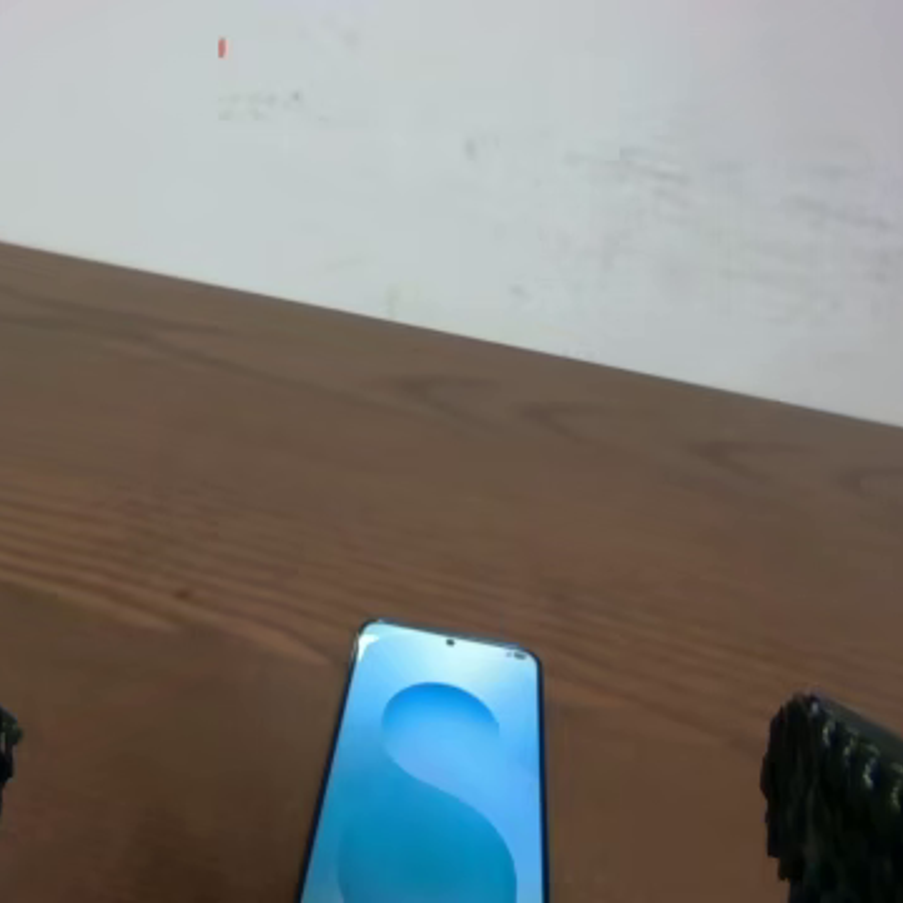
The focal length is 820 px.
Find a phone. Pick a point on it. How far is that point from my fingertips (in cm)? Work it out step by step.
Where the fingertips would meet: at (377, 741), depth ≈ 9.5 cm
Phone: at (432, 801), depth ≈ 26.9 cm
Ahead = object depth − fingertip depth = 26.9 − 9.5 = 17.4 cm
Right of the fingertips ≈ 1.7 cm
Down from the fingertips ≈ 8.2 cm
Straight-line distance = √(ahead² + right² + down²) = √(17.4² + 1.7² + 8.2²) = 19.3 cm
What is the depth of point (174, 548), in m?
0.37
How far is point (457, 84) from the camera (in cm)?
54.5
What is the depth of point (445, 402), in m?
0.53
